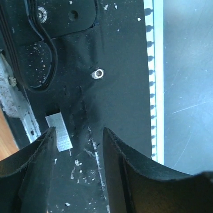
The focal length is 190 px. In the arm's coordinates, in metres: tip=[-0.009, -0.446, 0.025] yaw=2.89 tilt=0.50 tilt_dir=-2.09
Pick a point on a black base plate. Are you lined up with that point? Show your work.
Black base plate: pixel (120, 88)
Spot straight below the gripper: (77, 123)
Error right in the picture ≈ 0.034 m
Error up in the picture ≈ 0.030 m
Picture right, in the arm's axes = (cos(yaw), sin(yaw)) = (cos(2.89), sin(2.89)) = (-0.969, 0.249)
Picture up, in the arm's axes = (-sin(yaw), cos(yaw)) = (-0.249, -0.969)
Move = error right × picture right + error up × picture up = 0.034 × (-0.969, 0.249) + 0.030 × (-0.249, -0.969) = (-0.040, -0.021) m
Goal = tip + move = (-0.009, -0.446) + (-0.040, -0.021) = (-0.049, -0.467) m
Distance to move = √((-0.040)² + (-0.021)²) = 0.045 m
Lined up (within 0.02 m)? 0.045 ≥ 0.02, so no
